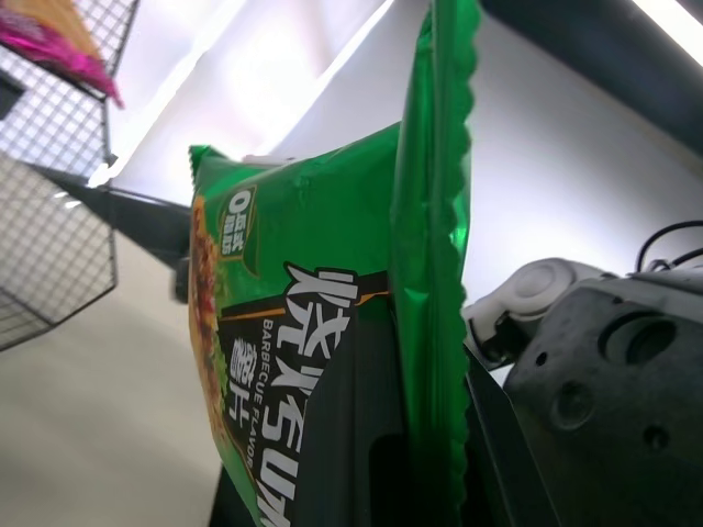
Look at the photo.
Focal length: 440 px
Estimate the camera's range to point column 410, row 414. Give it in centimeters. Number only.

6.7

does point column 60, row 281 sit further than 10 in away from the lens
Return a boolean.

True

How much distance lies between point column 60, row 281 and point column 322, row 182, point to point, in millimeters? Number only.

506

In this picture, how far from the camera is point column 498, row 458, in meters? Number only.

0.062

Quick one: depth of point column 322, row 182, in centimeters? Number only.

11.5

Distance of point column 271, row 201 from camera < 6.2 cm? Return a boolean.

False

